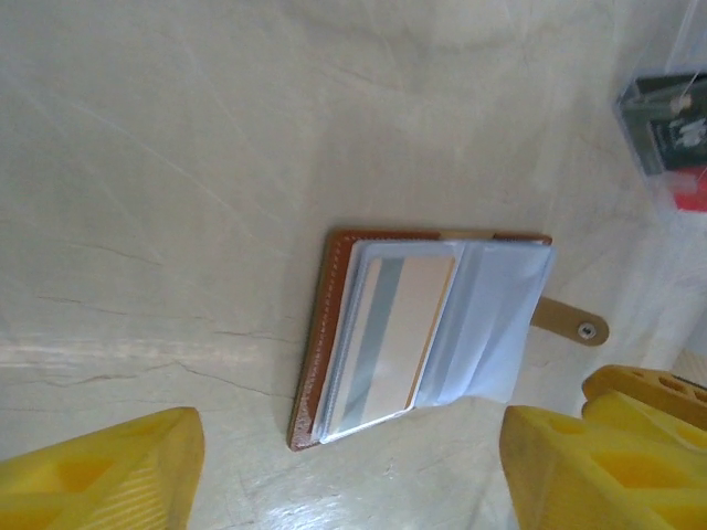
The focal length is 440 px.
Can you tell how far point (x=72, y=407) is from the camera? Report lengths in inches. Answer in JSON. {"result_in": 5.1}
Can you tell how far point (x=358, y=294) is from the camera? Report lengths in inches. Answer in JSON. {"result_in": 6.8}
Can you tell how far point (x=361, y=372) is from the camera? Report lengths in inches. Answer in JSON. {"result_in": 7.5}
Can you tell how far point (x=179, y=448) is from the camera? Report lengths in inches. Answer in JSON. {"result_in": 3.2}
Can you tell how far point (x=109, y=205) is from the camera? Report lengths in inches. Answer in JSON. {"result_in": 4.5}
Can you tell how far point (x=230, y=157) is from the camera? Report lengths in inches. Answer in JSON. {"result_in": 5.1}
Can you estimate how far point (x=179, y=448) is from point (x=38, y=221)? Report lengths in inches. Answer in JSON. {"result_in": 2.7}
